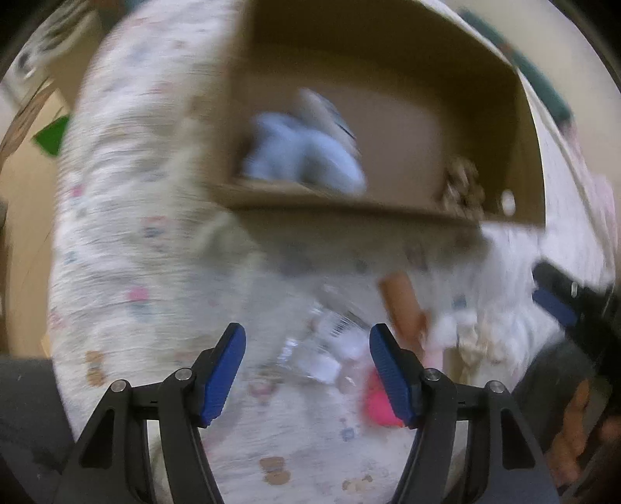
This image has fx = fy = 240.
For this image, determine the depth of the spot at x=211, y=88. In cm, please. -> 17.8
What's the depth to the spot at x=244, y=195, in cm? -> 10.2
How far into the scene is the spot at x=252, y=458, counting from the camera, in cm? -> 12.0
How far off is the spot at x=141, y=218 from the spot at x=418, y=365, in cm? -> 18.6
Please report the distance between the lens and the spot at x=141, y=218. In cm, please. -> 13.9
